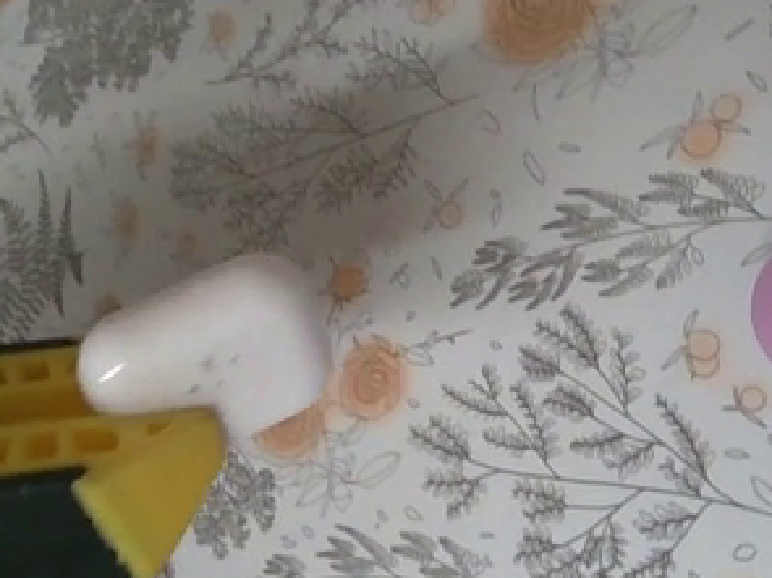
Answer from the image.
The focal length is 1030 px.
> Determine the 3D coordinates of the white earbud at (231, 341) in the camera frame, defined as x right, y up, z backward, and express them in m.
[-0.038, -0.019, -0.240]
